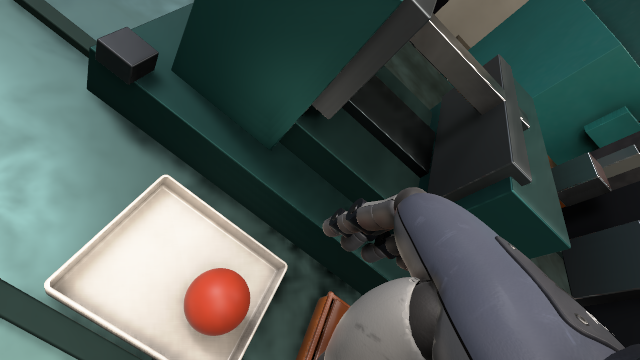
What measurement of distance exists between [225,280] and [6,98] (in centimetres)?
25.6

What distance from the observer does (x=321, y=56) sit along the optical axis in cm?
25.7

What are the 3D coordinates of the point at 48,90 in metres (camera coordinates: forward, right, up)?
(0.306, -0.263, 0.087)

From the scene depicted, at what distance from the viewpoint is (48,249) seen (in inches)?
9.93

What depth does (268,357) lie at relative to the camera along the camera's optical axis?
1.018 ft

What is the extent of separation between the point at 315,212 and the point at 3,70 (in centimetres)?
32.4

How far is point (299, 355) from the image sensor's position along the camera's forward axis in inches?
12.61

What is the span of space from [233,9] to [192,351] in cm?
29.1

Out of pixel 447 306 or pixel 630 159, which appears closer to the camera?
pixel 447 306

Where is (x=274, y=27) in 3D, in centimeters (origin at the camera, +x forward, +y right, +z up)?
(25.5, -3.7, 12.3)

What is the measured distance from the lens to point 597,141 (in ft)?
3.579

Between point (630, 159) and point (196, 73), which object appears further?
point (630, 159)

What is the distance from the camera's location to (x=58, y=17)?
0.330 metres

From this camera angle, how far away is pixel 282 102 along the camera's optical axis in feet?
0.988

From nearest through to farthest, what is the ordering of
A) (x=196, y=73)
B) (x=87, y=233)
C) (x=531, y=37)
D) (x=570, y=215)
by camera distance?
(x=87, y=233)
(x=196, y=73)
(x=570, y=215)
(x=531, y=37)

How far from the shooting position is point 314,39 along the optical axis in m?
0.250

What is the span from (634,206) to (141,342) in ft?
1.726

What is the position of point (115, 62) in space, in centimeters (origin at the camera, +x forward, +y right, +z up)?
(27.5, -17.8, 10.3)

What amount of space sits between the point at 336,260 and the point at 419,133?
0.721 feet

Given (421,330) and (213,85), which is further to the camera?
(213,85)

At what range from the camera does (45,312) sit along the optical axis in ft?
0.737

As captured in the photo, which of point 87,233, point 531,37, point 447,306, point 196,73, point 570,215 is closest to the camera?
point 447,306

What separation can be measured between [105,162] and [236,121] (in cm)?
13.1
